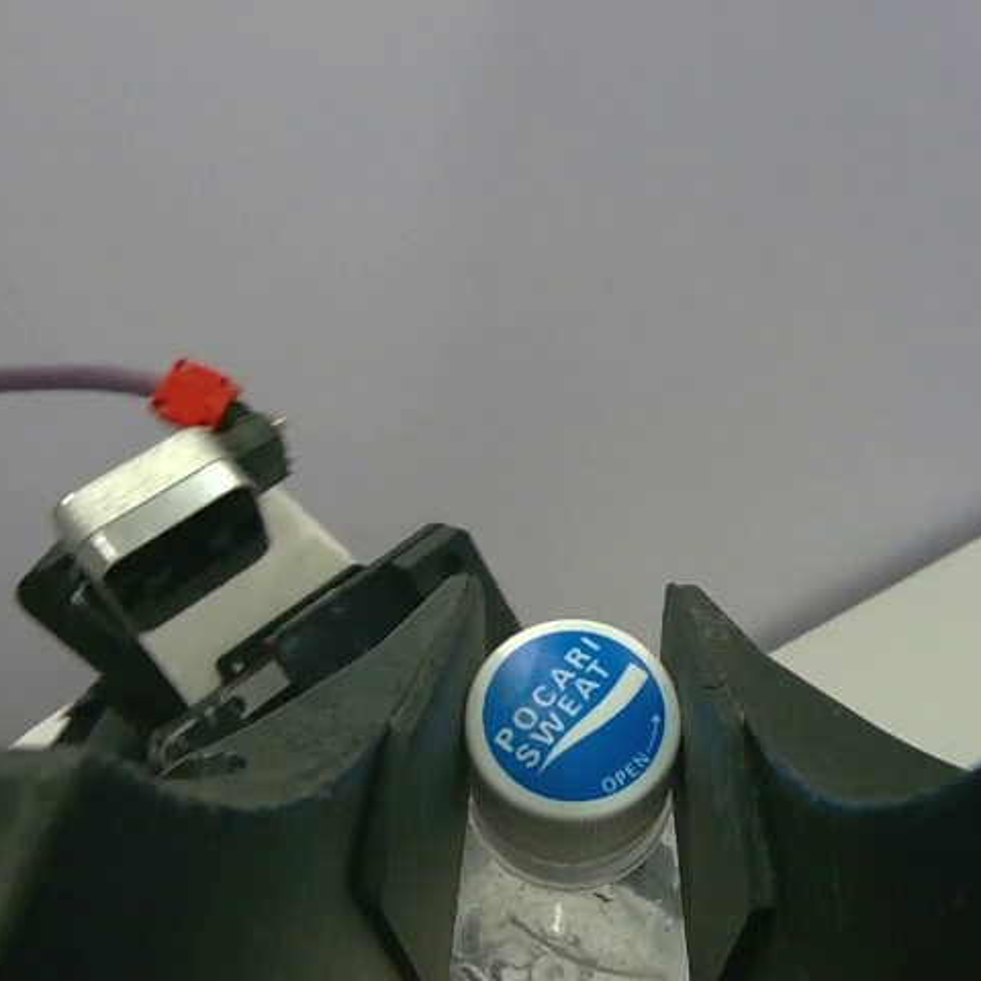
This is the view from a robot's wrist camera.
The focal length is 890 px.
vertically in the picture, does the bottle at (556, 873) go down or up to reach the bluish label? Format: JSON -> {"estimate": "up"}
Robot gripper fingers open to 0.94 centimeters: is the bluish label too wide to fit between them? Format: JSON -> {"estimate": true}
